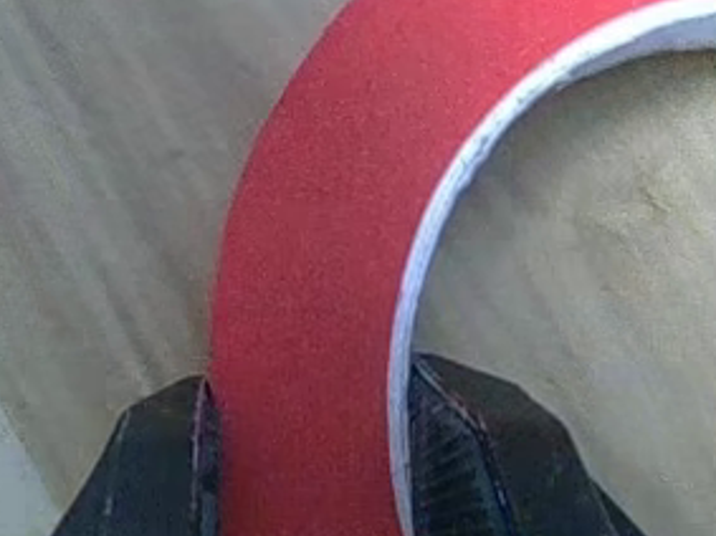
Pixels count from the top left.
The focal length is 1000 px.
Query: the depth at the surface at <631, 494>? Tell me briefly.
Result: It's 11.5 cm away.
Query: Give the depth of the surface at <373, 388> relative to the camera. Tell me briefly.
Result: Around 9.7 cm.
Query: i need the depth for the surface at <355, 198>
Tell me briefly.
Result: Close to 10.0 cm.
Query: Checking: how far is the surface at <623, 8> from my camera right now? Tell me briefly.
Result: It's about 10.7 cm away.
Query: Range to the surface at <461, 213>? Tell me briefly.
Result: Around 11.2 cm.
